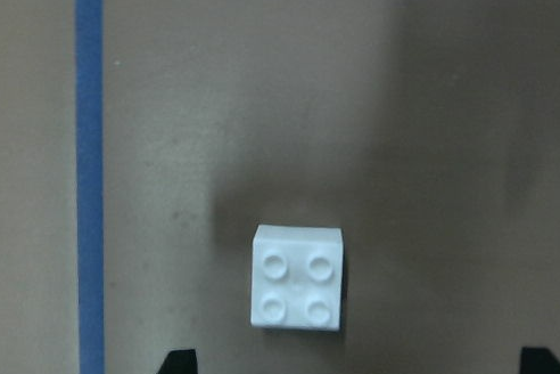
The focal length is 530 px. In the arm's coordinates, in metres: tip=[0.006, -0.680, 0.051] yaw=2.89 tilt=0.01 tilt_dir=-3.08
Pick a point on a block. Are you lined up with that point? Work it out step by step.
Block: pixel (296, 260)
Spot straight below the gripper: (351, 296)
Offset right in the picture ≈ -0.020 m
Offset up in the picture ≈ 0.021 m
Picture right, in the arm's axes = (cos(yaw), sin(yaw)) = (cos(2.89), sin(2.89)) = (-0.969, 0.249)
Picture up, in the arm's axes = (-sin(yaw), cos(yaw)) = (-0.249, -0.969)
Move = offset right · picture right + offset up · picture up = -0.020 · (-0.969, 0.249) + 0.021 · (-0.249, -0.969) = (0.014, -0.025) m
New position = tip + move = (0.006, -0.680) + (0.014, -0.025) = (0.020, -0.705) m
Length of the move = √(0.014² + (-0.025)²) = 0.029 m
Lined up (within 0.02 m)? 0.029 ≥ 0.02, so no
